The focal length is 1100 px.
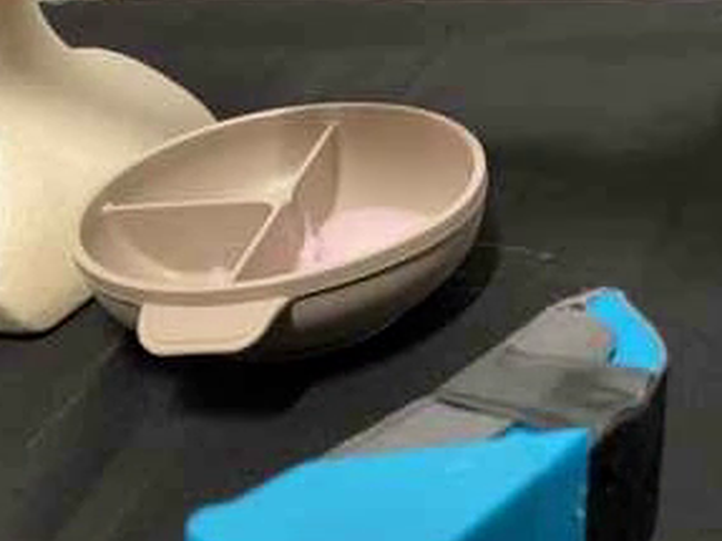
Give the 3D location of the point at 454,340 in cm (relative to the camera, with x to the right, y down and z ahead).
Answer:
(3.7, 2.8, 43.5)

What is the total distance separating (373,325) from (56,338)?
0.481ft

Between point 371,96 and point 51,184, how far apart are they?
21.9 cm

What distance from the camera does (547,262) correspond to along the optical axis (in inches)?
18.51

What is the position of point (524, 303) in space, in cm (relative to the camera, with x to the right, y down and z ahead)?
(6.7, 1.4, 44.9)

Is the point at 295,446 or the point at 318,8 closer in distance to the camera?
the point at 295,446

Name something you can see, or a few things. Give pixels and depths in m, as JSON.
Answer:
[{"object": "beige divided bowl", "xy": [293, 220], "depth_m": 0.482}]

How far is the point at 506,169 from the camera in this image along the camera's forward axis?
0.552 m

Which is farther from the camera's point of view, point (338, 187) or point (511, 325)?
point (338, 187)

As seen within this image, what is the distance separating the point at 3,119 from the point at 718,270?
0.326m

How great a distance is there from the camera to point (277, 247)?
46.1 centimetres

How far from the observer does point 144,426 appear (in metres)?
0.422

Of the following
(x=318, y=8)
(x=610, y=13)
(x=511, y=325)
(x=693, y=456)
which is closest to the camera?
(x=693, y=456)

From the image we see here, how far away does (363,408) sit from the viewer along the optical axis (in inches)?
16.00

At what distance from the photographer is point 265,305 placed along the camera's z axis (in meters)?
0.396

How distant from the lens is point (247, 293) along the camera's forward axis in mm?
395

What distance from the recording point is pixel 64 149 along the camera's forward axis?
534mm

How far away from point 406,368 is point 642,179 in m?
0.169
